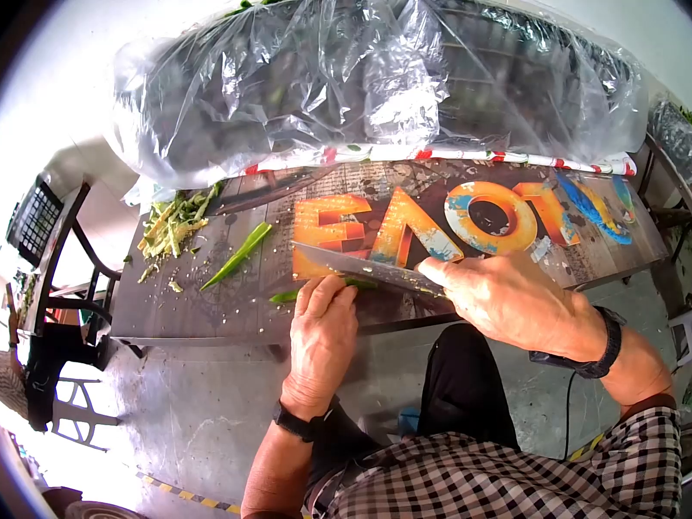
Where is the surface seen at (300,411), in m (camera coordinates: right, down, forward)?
(-0.051, 0.159, 0.245)

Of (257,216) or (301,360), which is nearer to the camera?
(301,360)

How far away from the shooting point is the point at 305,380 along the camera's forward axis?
256mm

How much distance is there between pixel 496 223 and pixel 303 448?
392mm

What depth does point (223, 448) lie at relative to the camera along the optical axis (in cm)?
84.3

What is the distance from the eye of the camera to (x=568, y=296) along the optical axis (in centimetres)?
15.5

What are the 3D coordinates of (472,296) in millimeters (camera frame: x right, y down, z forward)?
(91, 26, 175)

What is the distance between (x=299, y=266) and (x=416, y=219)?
17.1 cm

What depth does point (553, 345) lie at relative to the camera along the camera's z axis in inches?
5.81

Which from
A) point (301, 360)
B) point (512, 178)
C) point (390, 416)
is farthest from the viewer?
point (390, 416)

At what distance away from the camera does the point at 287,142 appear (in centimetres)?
38.8

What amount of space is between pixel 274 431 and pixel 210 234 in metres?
0.311

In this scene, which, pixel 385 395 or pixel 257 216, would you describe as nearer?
pixel 257 216

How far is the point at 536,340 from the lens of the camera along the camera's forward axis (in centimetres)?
15.3

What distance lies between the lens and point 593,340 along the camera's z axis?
0.130 m

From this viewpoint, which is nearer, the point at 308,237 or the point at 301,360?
the point at 301,360

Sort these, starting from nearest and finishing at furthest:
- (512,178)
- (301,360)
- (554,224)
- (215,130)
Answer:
1. (301,360)
2. (554,224)
3. (512,178)
4. (215,130)

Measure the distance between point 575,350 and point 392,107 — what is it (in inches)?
14.89

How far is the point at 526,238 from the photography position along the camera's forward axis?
12.72 inches

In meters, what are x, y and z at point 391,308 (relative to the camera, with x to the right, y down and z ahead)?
(0.052, 0.057, 0.303)

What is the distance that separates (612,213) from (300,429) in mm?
660

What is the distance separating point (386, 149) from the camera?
40.2 centimetres

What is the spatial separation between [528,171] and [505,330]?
1.255ft
